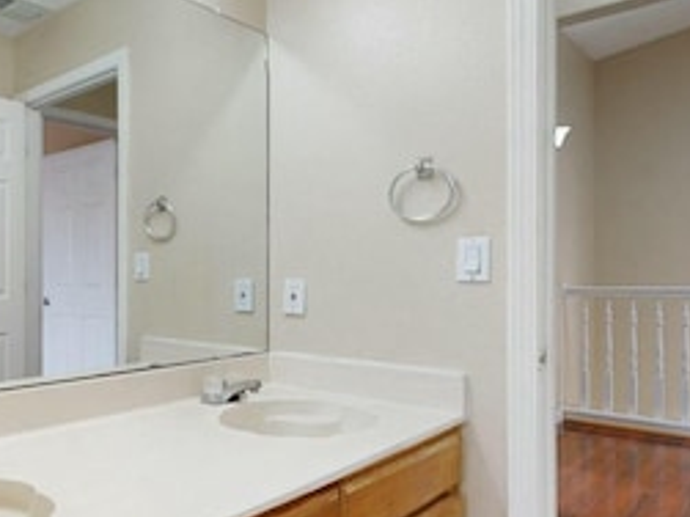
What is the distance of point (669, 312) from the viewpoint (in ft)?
14.8

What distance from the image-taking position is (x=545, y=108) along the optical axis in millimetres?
1700

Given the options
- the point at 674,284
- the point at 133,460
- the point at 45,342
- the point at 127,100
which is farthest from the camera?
the point at 674,284

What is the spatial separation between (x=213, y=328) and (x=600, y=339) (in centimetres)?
345

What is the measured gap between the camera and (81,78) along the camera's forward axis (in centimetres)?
149

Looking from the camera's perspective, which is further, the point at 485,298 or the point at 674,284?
the point at 674,284

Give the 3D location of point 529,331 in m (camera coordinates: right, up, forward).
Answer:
(0.39, -0.17, 1.65)

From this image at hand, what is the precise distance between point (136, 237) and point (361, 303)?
664 mm

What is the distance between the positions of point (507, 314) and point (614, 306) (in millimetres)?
3242

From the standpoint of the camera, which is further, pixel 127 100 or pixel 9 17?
pixel 127 100

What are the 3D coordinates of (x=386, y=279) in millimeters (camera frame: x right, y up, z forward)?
(80, -59, 1836)

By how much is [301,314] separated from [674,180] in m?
4.04

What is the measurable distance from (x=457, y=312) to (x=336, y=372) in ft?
1.27

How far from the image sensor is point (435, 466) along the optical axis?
157cm

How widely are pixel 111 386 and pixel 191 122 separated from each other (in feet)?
2.70

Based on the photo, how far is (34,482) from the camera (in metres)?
0.98

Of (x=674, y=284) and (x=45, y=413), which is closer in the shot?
(x=45, y=413)

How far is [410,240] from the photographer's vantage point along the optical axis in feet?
5.92

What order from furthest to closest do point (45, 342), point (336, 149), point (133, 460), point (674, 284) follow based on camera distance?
point (674, 284) > point (336, 149) > point (45, 342) > point (133, 460)

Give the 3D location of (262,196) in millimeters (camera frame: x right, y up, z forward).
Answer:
(-289, 197, 2046)

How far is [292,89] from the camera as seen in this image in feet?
6.64

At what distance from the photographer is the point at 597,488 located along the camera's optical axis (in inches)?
136

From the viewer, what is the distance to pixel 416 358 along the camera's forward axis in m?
1.79
